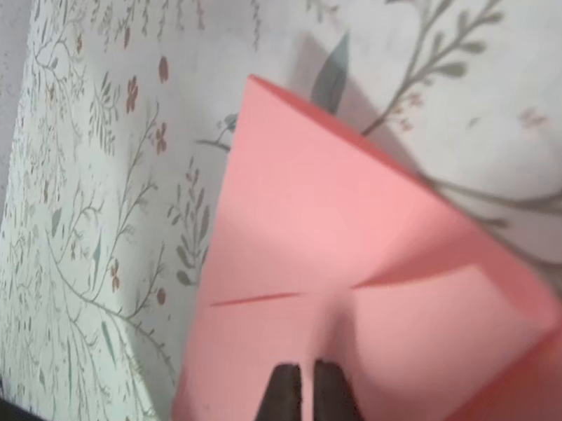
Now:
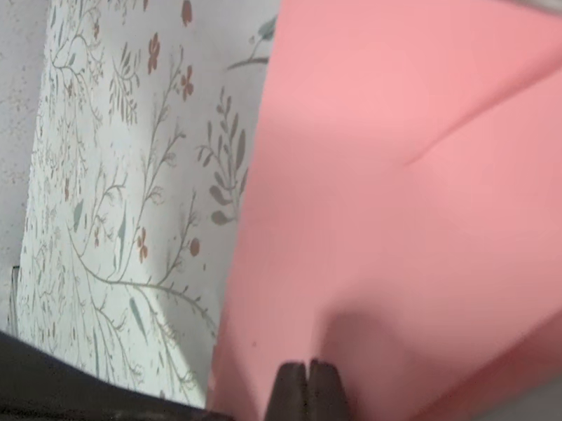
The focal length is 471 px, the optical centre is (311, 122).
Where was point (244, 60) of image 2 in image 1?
[211, 140]
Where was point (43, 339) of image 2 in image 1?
[19, 330]
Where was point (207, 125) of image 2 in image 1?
[176, 187]
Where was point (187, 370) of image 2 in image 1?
[150, 406]
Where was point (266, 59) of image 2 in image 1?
[228, 151]
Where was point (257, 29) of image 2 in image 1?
[223, 116]
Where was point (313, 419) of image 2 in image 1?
on the gripper
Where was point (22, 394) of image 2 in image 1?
out of view
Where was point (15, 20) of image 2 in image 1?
out of view
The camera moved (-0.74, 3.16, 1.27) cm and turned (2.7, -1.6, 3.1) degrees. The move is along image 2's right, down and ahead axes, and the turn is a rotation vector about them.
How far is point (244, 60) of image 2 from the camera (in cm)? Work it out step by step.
Match in image 1: (211, 140)
Lens distortion: small
With the camera's turn undone = (211, 140) rotated by (-2.7, 1.6, -3.1) degrees = (226, 167)
Shift in y = 167 - 60 = 107 px
Pixels from centre = 167 - 122 = 45 px
Depth = (focal length * move down - pixels from centre * move ahead) / shift = (471 * 3.16 - 45 * 1.27) / 107 = (1488.36 - 57.15) / 107 = 1431.21 / 107 = 13.4 cm
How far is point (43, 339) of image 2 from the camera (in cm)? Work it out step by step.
Match in image 1: (19, 330)
Lens distortion: small, but non-square pixels can throw off triangulation
Depth ≈ 40.1 cm
